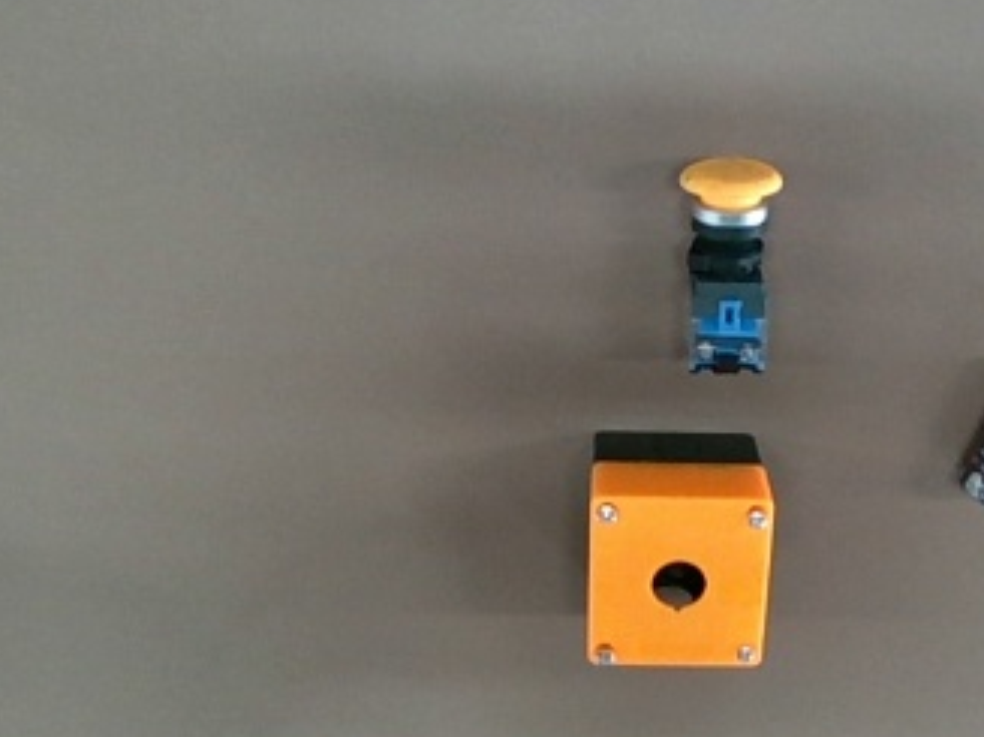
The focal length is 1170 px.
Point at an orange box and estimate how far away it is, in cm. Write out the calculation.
Position in the image: (684, 503)
Endpoints: (678, 667), (684, 435)
Apparent size = √((684 - 678)² + (667 - 435)²) = 232 px
Physical size ≈ 9.7 cm
Distance = focal length × physical size / apparent size = 1170 × 9.7 / 232 = 48.9 cm
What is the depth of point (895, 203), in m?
0.469
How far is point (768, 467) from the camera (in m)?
0.514
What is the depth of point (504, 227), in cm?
46.8
